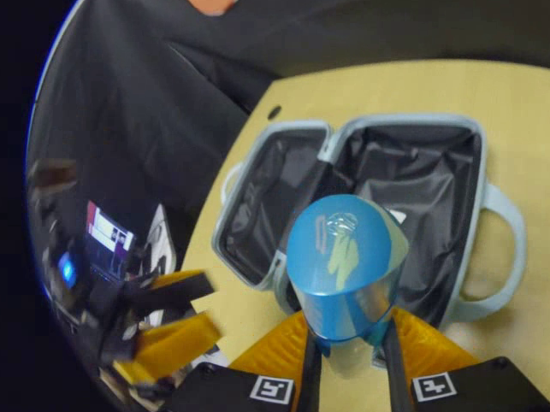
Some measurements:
distant one of point (228, 40), point (271, 351): point (228, 40)
point (381, 247) depth estimate: 7 centimeters
true distance point (312, 252) to point (228, 40): 74 centimeters
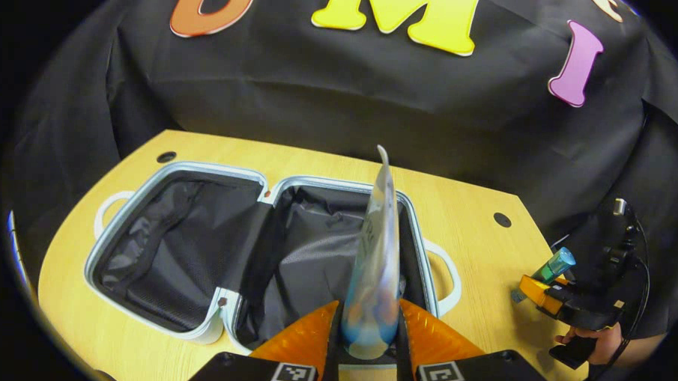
distant one of point (365, 79), point (488, 288): point (365, 79)
point (337, 22) depth estimate: 36 centimeters
true distance point (234, 84) to point (337, 22): 28 centimeters
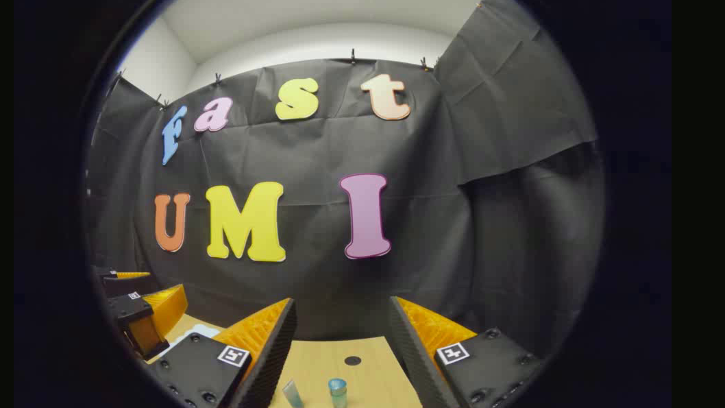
point (449, 160) depth estimate: 85 centimeters
true distance point (206, 262) to point (455, 140): 115 centimeters
